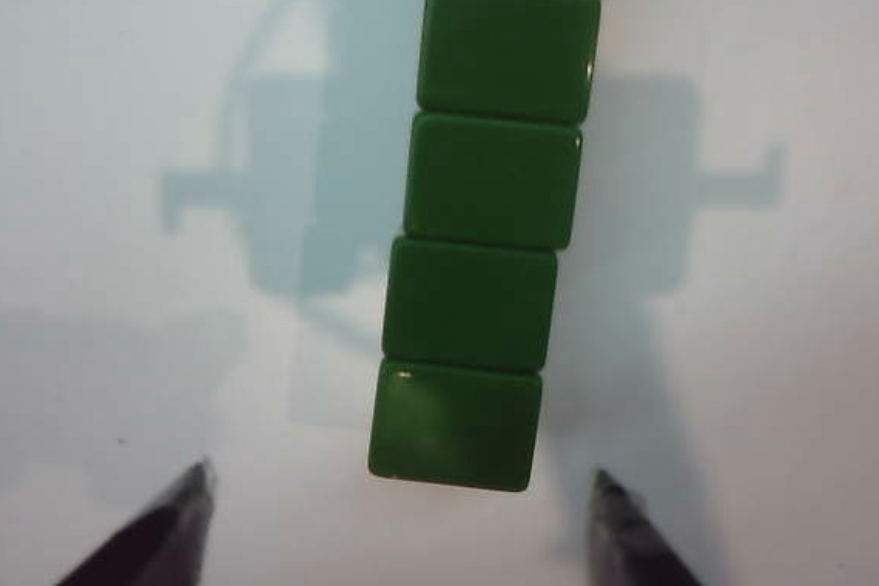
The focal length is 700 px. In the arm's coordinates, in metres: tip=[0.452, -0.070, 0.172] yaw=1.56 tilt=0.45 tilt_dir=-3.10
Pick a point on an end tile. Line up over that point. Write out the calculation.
End tile: at (455, 424)
Going straight down, the gripper lands at: (437, 342)
Offset right in the image ~ 0.005 m
Offset up in the image ~ -0.022 m
Image right, in the arm's axes = (cos(yaw), sin(yaw)) = (cos(1.56), sin(1.56)) = (0.011, 1.000)
Image up, in the arm's axes = (-sin(yaw), cos(yaw)) = (-1.000, 0.011)
Move = offset right * image right + offset up * image up = 0.005 * (0.011, 1.000) + (-0.022) * (-1.000, 0.011) = (0.022, 0.005) m
Goal = tip + move = (0.452, -0.070) + (0.022, 0.005) = (0.474, -0.065) m
Length of the move = sqrt(0.022**2 + 0.005**2) = 0.023 m
Already lined up (within 0.02 m)? 0.023 >= 0.02, so no
